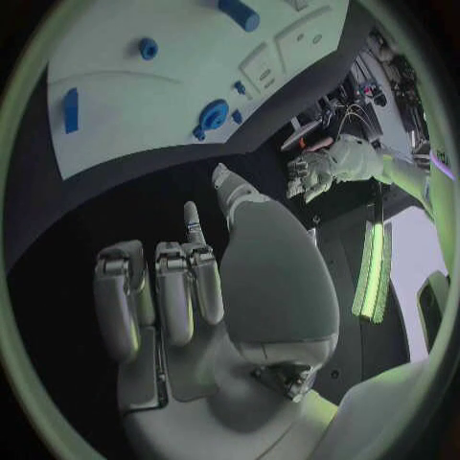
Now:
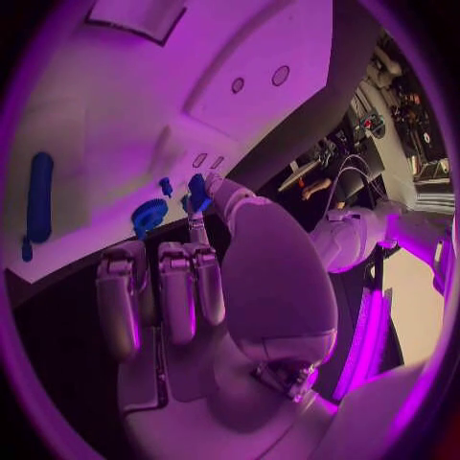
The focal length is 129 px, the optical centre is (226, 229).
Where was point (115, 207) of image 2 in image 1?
[202, 89]
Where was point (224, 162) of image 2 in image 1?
[270, 87]
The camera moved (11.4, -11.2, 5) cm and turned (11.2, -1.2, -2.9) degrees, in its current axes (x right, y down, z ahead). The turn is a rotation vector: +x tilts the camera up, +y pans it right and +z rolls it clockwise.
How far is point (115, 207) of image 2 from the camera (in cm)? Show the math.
Same point in image 1: (202, 89)
Lens distortion: too large to triangulate
Estimated depth ≈ 12.5 cm
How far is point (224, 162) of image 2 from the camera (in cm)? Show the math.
Same point in image 1: (270, 87)
Lens distortion: too large to triangulate
Estimated depth ≈ 19.7 cm
